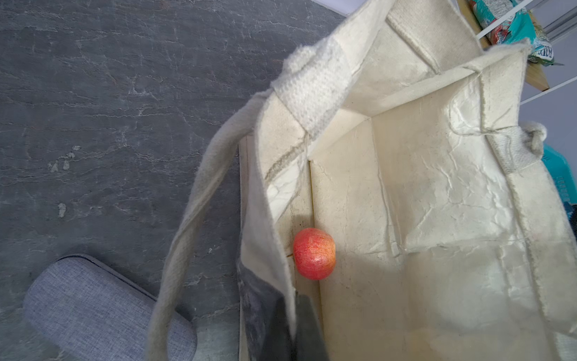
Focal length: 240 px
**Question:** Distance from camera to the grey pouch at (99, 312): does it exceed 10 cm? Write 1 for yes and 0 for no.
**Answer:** 1

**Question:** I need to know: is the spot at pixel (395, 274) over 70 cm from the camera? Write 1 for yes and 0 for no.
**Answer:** 0

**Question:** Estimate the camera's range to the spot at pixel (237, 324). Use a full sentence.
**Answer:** The range from the camera to the spot at pixel (237, 324) is 29.3 cm.

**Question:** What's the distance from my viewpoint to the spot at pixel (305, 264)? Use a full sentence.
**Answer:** Looking through the camera, the spot at pixel (305, 264) is about 29.5 cm away.

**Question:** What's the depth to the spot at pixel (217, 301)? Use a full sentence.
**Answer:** The depth at the spot at pixel (217, 301) is 29.0 cm.

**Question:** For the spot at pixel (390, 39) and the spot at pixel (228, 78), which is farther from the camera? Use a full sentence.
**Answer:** From the camera's viewpoint, the farther of the spot at pixel (390, 39) and the spot at pixel (228, 78) is the spot at pixel (228, 78).

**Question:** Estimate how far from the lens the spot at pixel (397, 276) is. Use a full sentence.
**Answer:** Relative to the camera, the spot at pixel (397, 276) sits at a depth of 28.7 cm.

